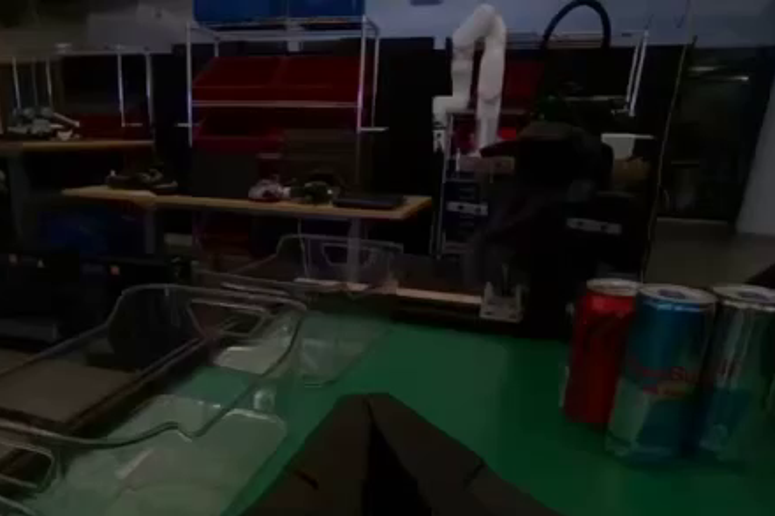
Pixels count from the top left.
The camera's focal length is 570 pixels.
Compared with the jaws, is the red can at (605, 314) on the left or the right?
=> right
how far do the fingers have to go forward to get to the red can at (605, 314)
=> 13.4 inches
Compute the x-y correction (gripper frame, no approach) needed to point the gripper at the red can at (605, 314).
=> 9.0 inches to the right, 3.8 inches down
